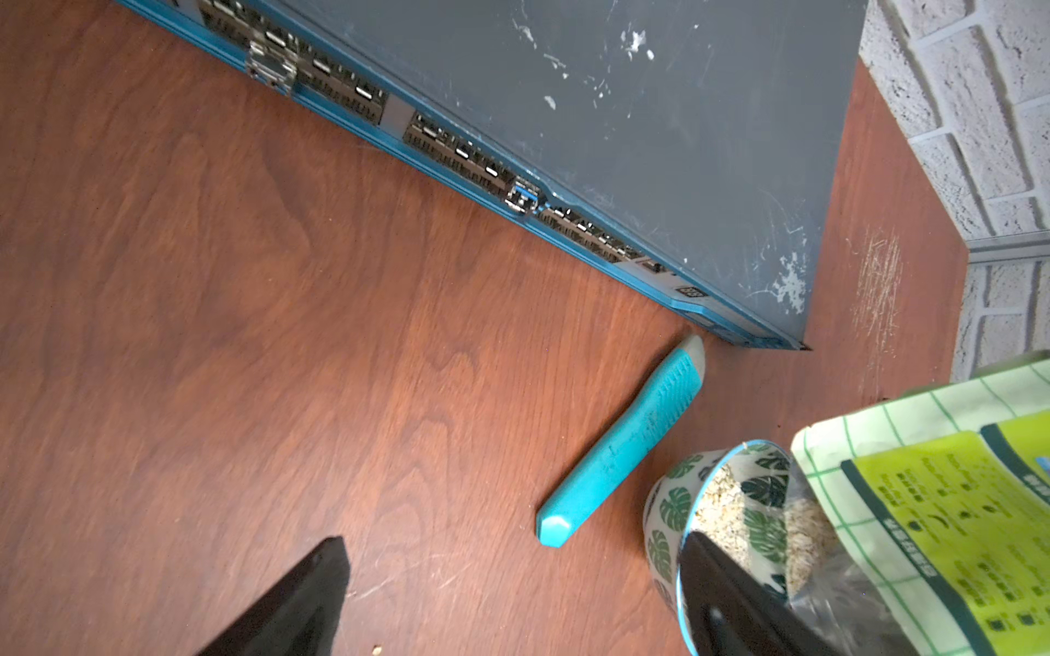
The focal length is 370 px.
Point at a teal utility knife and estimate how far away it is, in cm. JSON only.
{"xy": [640, 429], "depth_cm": 22.1}
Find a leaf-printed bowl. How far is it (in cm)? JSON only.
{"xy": [756, 461], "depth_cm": 23.2}
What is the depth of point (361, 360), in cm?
16.0
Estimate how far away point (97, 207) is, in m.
0.121
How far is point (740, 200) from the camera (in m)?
0.209
